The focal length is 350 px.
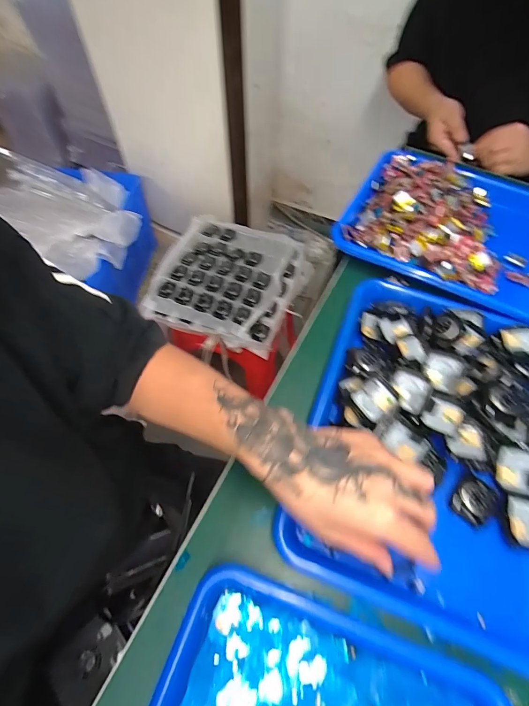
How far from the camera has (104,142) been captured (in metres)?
1.307

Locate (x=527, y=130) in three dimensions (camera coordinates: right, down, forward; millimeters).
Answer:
(464, -392, 620)

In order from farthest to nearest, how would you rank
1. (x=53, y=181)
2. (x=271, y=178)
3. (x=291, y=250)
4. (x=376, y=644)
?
(x=271, y=178)
(x=53, y=181)
(x=291, y=250)
(x=376, y=644)

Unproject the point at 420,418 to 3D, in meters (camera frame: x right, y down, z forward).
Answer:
(0.157, 0.065, 0.352)

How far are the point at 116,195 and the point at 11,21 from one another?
81.6cm

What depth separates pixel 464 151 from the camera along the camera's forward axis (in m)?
0.679

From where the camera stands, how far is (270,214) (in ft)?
4.878

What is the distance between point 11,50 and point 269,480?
1958mm

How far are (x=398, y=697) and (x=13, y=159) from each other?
139.4 centimetres

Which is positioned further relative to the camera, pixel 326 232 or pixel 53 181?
pixel 326 232

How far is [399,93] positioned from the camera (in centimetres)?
79.9

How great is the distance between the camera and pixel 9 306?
0.861 feet

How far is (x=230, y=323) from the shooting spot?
0.776 m

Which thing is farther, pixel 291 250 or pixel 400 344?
pixel 291 250

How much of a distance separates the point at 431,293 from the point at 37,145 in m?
1.781

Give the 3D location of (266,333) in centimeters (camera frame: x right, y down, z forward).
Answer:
(0.5, -4.3, 77.4)

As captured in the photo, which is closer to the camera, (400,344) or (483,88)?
(400,344)

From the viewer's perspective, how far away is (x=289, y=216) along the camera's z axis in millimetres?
1490

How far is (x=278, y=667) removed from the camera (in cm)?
27.5

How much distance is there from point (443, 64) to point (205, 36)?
0.664 m

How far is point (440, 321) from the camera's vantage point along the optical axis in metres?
0.407

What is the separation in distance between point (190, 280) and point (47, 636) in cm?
65.8

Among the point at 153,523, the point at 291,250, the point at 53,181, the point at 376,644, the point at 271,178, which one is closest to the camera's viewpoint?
the point at 376,644
